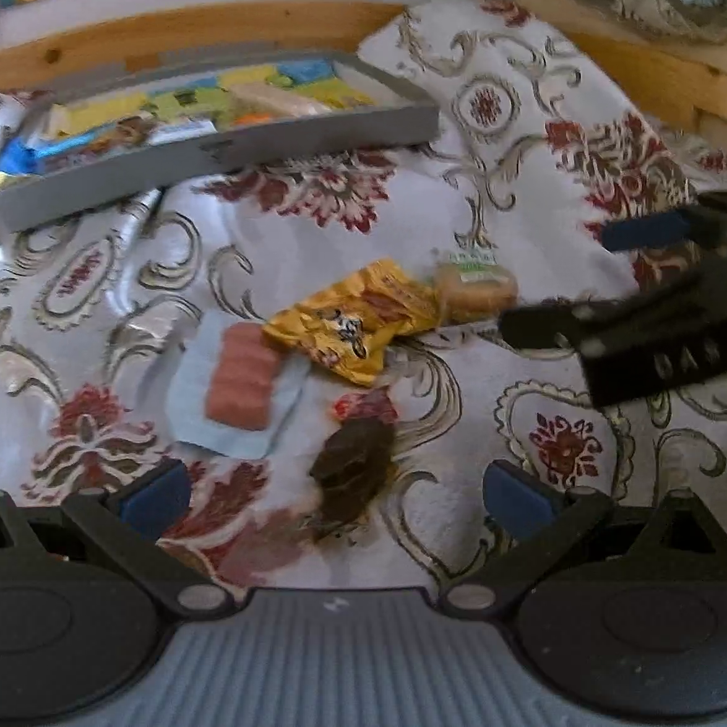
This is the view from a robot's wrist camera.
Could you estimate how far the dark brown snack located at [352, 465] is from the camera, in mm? Approx. 173 mm.
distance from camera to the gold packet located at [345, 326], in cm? Approx. 23.6 cm.
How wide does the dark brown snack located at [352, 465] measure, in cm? Approx. 2.8 cm.
